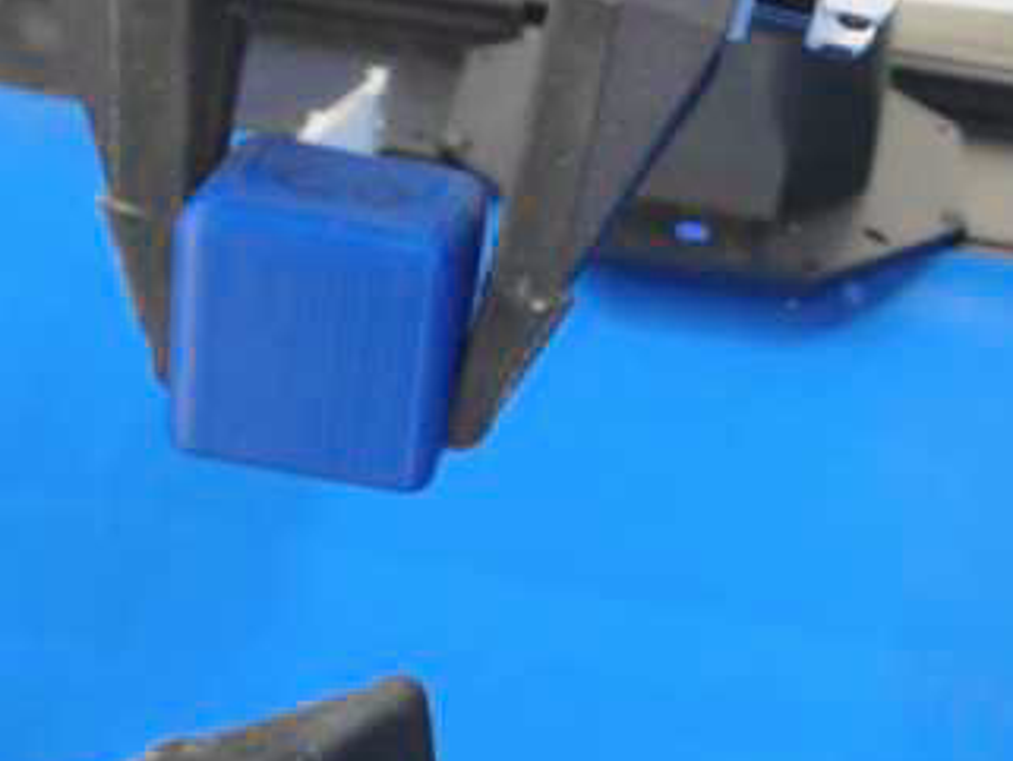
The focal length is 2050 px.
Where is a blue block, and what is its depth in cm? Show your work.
Pixel: (329, 266)
Endpoints: (291, 469), (345, 151)
Size in pixels = sqrt((345 - 291)^2 + (469 - 151)^2) = 323 px
Real size: about 4.4 cm
Depth = focal length * real size / size in pixels = 2050 * 4.4 / 323 = 27.9 cm
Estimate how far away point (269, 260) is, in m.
0.26
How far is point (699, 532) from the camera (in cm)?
62.8
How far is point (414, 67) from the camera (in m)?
0.85
